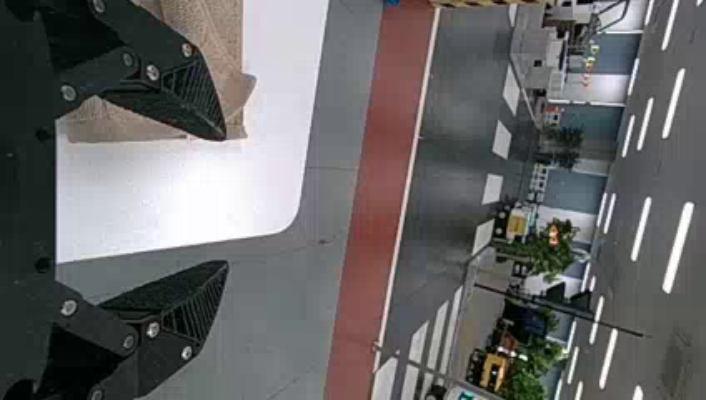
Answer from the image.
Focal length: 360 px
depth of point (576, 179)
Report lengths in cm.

about 1302.6 centimetres

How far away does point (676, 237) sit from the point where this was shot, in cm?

about 488.0 centimetres

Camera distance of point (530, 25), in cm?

about 611.0 centimetres

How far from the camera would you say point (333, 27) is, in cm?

about 175.7 centimetres

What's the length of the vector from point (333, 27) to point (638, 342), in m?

about 6.644 metres

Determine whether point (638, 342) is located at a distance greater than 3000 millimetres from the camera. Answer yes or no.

yes

